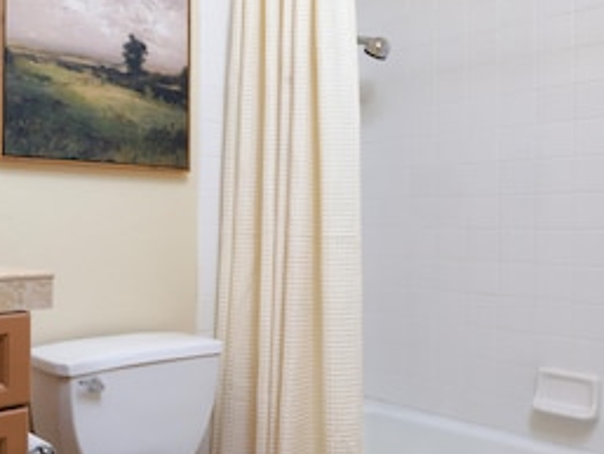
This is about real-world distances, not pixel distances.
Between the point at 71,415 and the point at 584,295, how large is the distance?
1516 mm

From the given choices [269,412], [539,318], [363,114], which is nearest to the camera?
[269,412]

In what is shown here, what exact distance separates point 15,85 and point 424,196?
1472 millimetres

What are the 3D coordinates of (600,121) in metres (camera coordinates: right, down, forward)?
(0.81, -0.30, 2.08)

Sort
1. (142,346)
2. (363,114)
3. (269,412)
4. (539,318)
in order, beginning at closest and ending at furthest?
1. (142,346)
2. (269,412)
3. (539,318)
4. (363,114)

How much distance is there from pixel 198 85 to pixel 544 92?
1.05 m

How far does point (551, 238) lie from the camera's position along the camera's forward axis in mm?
2144

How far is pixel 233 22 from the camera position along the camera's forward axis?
6.65ft

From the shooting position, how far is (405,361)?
2415mm

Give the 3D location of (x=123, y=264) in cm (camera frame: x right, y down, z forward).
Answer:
(-53, 11, 177)

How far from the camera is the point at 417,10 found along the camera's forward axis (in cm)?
241

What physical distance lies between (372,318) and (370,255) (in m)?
0.24

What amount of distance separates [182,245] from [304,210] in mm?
429

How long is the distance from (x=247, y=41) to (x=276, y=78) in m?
0.18

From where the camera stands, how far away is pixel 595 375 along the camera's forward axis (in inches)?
81.3

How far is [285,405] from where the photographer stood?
68.9 inches

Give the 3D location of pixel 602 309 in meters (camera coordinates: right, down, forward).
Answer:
(0.81, 0.23, 2.06)

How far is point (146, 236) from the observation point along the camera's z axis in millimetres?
1837

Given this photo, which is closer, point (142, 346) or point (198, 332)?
point (142, 346)

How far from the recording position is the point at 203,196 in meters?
2.00

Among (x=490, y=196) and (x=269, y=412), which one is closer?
(x=269, y=412)

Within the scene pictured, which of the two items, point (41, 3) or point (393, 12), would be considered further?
point (393, 12)

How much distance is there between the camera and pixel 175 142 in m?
1.89
